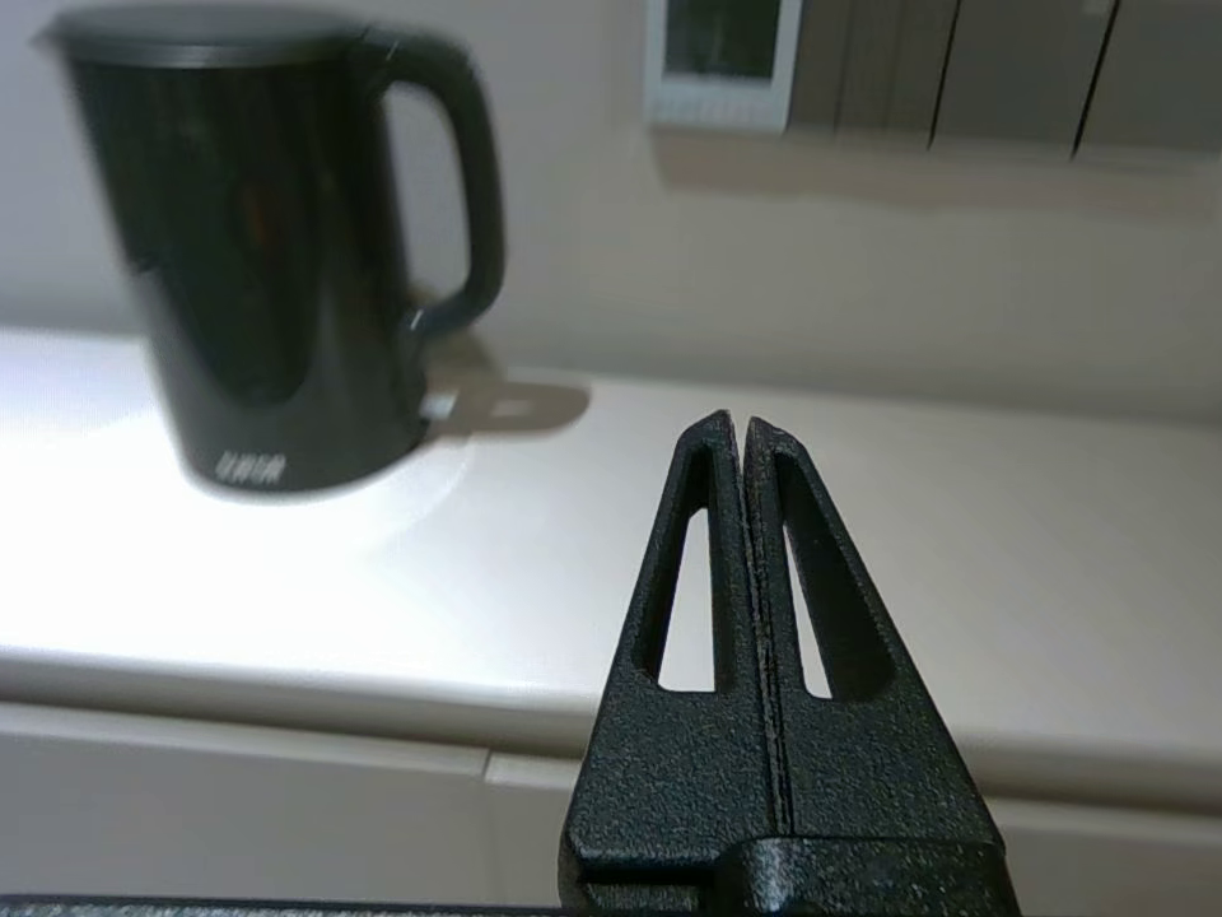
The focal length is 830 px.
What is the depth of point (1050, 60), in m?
0.454
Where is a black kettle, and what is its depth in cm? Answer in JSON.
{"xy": [227, 91], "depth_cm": 33.9}
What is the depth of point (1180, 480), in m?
0.504
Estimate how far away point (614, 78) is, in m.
0.495
